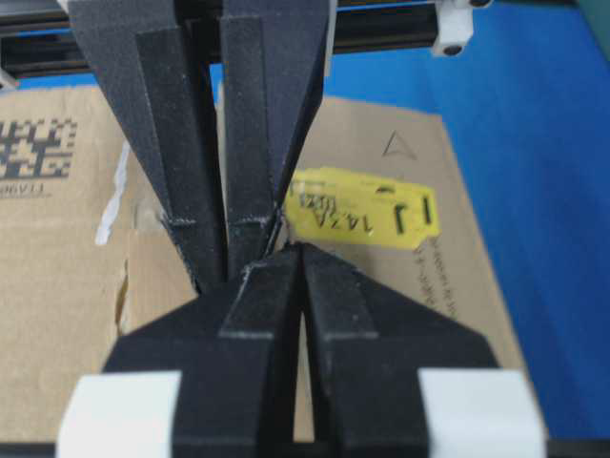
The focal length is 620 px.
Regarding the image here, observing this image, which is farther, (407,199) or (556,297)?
(556,297)

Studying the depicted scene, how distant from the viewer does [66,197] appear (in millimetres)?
217

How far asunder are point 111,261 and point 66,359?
36 millimetres

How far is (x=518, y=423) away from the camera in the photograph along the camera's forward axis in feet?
0.26

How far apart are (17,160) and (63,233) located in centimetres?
3.9

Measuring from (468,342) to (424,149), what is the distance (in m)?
0.18

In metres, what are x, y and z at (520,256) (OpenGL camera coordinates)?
(0.135, -0.011, -0.380)

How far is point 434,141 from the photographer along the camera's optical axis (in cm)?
26.7

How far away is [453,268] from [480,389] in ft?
0.48

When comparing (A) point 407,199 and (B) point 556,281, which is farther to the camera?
(B) point 556,281

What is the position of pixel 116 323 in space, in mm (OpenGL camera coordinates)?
(-57, -27, -191)

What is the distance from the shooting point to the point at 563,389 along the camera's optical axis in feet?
1.07

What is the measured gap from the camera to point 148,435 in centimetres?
7.8

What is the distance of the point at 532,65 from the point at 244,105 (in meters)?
0.42

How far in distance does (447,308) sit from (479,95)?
304 millimetres

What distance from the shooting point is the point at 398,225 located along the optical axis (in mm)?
232

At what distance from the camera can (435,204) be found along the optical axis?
243mm

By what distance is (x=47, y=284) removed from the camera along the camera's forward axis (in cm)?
19.7

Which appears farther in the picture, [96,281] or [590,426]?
[590,426]

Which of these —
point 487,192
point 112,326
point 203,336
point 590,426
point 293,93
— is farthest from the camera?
point 487,192

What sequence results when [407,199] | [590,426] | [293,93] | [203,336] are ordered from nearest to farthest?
1. [203,336]
2. [293,93]
3. [407,199]
4. [590,426]

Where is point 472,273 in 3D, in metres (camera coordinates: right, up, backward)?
(0.062, -0.013, -0.223)

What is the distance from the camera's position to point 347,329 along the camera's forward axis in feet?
0.34
